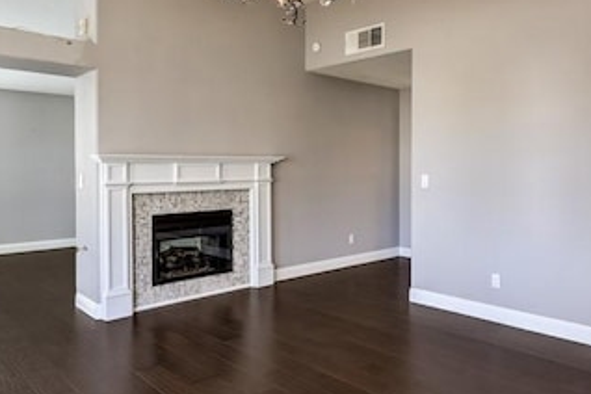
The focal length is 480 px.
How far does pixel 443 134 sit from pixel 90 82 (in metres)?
3.30

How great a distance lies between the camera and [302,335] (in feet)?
13.3

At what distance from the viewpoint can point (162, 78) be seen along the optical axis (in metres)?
4.88

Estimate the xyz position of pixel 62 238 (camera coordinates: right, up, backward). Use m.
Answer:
(-3.92, -0.68, -8.90)

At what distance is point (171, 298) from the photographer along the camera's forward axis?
16.8ft

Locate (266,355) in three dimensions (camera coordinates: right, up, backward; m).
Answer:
(-0.18, -1.15, -3.65)

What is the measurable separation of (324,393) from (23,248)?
7.17 metres

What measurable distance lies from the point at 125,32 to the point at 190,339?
282 cm

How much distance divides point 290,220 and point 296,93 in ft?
5.07

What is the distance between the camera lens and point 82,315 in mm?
4852

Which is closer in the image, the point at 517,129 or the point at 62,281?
the point at 517,129

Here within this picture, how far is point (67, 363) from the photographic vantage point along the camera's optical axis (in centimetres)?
367

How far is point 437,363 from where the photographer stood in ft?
11.1

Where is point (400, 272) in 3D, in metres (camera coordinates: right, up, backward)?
(1.38, -0.95, -6.13)

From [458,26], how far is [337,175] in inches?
104

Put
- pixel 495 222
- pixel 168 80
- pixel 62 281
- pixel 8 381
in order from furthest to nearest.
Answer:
1. pixel 62 281
2. pixel 168 80
3. pixel 495 222
4. pixel 8 381

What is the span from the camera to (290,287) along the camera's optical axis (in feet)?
18.4

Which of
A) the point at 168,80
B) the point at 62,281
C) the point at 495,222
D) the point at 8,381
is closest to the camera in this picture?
the point at 8,381

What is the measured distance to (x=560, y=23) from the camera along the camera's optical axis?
141 inches

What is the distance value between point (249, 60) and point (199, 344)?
10.2 ft

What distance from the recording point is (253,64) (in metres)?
5.49

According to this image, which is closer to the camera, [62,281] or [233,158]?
[233,158]

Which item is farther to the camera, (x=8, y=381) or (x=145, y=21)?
(x=145, y=21)
